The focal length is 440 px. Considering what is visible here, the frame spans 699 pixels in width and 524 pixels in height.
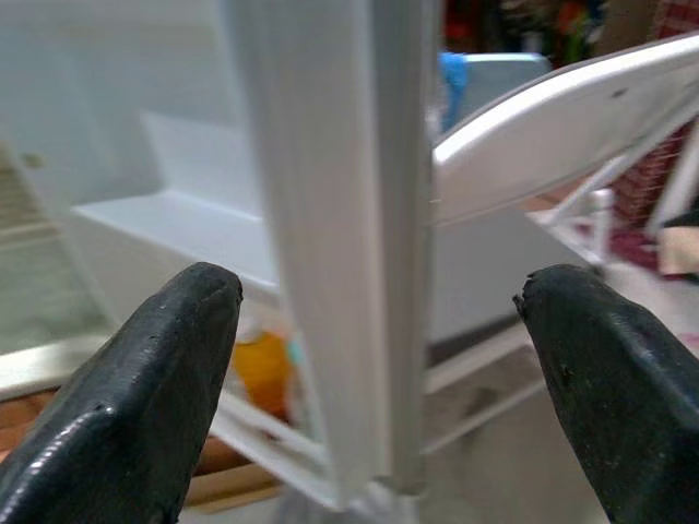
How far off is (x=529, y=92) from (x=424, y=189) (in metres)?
0.105

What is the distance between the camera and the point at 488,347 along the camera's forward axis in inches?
21.61

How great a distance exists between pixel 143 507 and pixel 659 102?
19.82 inches

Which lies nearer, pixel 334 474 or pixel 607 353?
pixel 607 353

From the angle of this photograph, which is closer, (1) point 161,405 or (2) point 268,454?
(1) point 161,405

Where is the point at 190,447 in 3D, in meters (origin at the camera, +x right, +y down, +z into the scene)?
(-0.026, 0.032, 0.073)

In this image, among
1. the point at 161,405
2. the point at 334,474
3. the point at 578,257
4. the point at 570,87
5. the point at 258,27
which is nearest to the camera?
the point at 161,405

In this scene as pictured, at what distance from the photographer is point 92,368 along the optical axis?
2.40 inches

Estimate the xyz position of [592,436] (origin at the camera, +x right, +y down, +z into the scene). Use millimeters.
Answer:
(42, 31, 74)

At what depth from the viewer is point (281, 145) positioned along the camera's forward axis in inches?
9.13

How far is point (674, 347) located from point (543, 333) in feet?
0.093

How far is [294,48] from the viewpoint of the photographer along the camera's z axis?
205 millimetres

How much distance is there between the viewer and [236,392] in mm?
580

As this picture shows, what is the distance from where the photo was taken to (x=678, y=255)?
1.172m

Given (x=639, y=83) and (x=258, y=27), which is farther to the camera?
(x=639, y=83)

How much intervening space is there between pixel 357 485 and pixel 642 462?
0.489 meters

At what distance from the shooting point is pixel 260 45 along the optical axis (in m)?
0.199

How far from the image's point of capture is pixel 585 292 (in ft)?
0.265

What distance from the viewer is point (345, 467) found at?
0.458 metres

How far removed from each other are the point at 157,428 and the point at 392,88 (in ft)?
0.719

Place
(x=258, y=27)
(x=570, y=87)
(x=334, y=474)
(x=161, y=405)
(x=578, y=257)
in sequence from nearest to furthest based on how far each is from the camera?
(x=161, y=405) → (x=258, y=27) → (x=570, y=87) → (x=334, y=474) → (x=578, y=257)

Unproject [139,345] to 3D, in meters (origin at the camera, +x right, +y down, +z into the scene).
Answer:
(-0.031, 0.013, 0.064)

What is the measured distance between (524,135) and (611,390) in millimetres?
291
